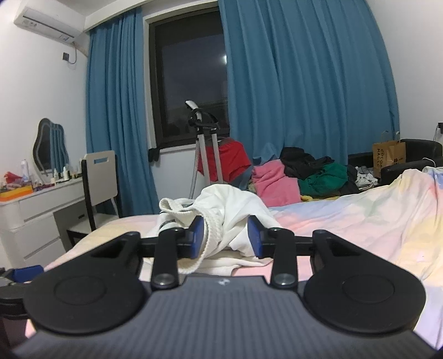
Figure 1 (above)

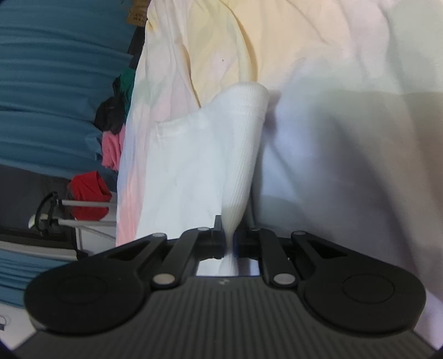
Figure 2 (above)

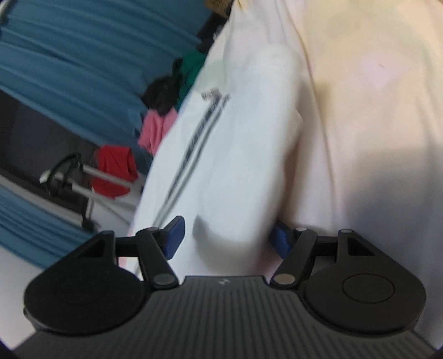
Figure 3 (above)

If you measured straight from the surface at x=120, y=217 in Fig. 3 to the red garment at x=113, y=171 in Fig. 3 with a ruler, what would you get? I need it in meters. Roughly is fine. The distance separating the surface at x=120, y=217 in Fig. 3 and the red garment at x=113, y=171 in Fig. 3 is roughly 0.8 metres.
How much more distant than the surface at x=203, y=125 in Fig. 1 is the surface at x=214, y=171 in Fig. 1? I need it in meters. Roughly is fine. Compared with the surface at x=203, y=125 in Fig. 1, the surface at x=214, y=171 in Fig. 1 is farther from the lens by 0.3 metres.
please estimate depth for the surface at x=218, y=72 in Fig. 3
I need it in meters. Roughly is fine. The range from the camera to the surface at x=218, y=72 in Fig. 3 is 0.3 metres.
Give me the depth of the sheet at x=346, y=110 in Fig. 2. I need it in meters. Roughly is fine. Looking through the camera, the sheet at x=346, y=110 in Fig. 2 is about 0.1 metres away.
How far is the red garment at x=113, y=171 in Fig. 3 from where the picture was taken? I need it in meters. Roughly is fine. Relative to the camera, the red garment at x=113, y=171 in Fig. 3 sits at a depth of 1.2 metres.
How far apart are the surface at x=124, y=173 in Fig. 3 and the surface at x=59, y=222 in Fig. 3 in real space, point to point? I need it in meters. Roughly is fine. The segment joining the surface at x=124, y=173 in Fig. 3 and the surface at x=59, y=222 in Fig. 3 has a length of 1.1 metres.
